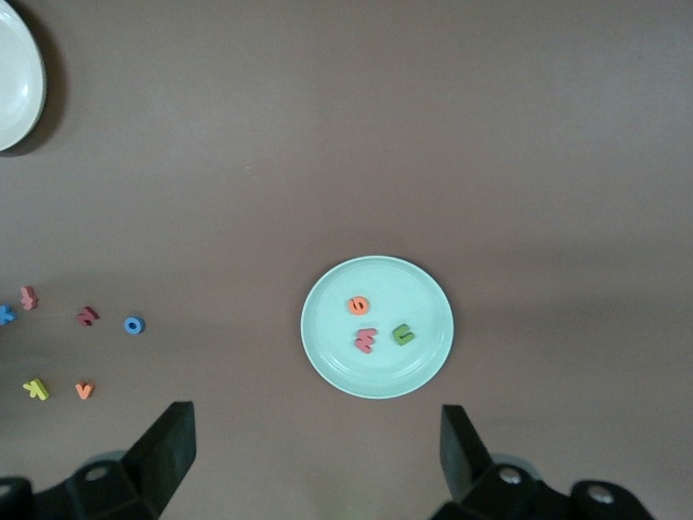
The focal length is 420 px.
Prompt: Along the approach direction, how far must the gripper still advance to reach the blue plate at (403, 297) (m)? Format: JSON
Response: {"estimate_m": 0.386}

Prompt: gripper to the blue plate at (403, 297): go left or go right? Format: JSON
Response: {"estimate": "right"}

